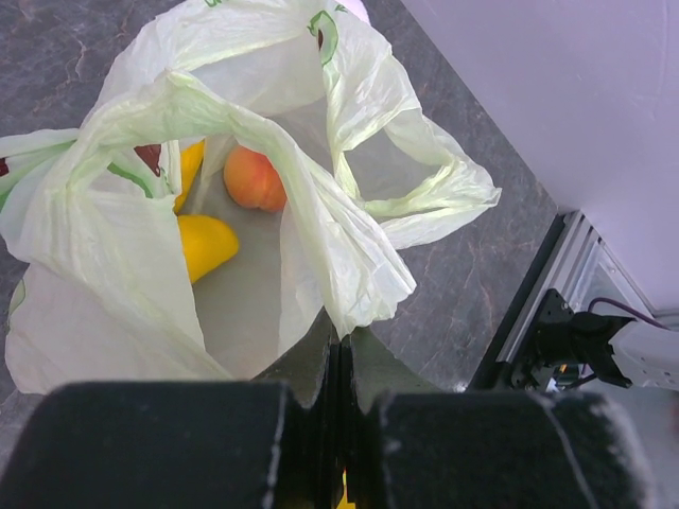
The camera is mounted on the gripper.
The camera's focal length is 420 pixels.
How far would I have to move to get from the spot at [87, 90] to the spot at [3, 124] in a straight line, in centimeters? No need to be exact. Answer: 8 centimeters
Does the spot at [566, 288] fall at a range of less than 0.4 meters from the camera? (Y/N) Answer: N
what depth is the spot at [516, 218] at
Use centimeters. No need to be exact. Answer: Close to 70 centimeters.
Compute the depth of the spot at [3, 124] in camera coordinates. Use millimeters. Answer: Depth: 367 millimeters.
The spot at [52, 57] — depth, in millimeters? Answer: I'd estimate 400 millimeters.
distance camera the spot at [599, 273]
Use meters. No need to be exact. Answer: Maybe 0.79 meters.
